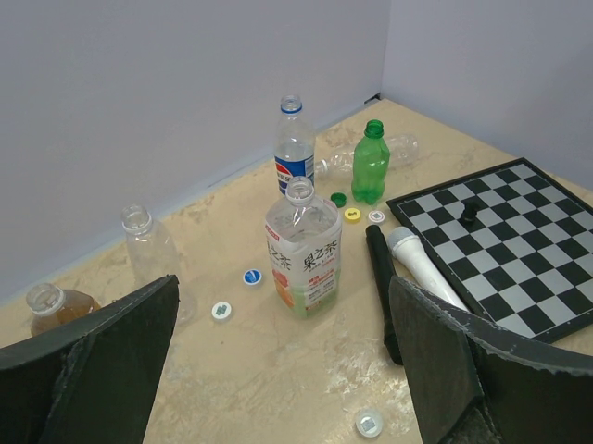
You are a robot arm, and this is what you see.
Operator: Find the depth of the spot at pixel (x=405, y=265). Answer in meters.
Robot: Around 0.557 m
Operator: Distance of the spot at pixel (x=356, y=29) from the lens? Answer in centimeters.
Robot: Around 79.8 cm
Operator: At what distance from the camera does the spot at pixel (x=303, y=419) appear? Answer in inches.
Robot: Around 17.1 in
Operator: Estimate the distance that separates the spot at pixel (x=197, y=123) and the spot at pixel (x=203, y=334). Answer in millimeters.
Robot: Around 377 mm
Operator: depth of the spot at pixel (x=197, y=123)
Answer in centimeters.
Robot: Around 66.1 cm
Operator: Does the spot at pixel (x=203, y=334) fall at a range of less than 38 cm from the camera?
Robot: No
